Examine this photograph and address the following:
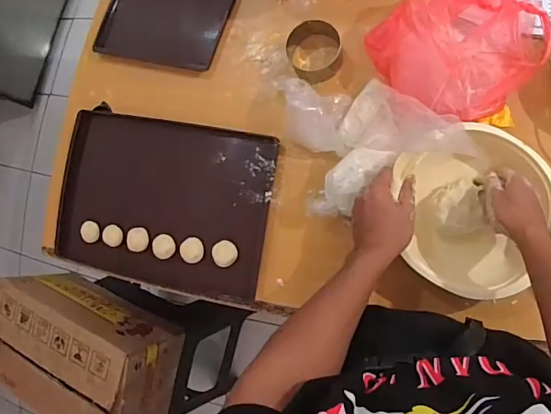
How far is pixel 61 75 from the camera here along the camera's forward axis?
5.371ft

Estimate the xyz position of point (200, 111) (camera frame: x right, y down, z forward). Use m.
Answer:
(-0.122, -0.144, 0.745)

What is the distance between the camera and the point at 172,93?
2.501 feet

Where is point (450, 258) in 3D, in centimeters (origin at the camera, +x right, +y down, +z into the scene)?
(24.1, 7.4, 63.9)

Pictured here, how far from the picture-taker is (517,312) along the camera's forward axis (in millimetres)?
620

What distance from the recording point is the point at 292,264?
69.5cm

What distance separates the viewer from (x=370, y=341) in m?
0.492

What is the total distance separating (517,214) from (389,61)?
0.919ft

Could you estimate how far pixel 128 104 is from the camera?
2.534 ft

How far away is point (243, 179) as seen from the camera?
0.721 metres

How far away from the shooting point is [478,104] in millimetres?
589

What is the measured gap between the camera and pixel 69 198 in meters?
0.777

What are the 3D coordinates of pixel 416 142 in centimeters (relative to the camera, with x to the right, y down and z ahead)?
(17.2, -8.0, 57.6)
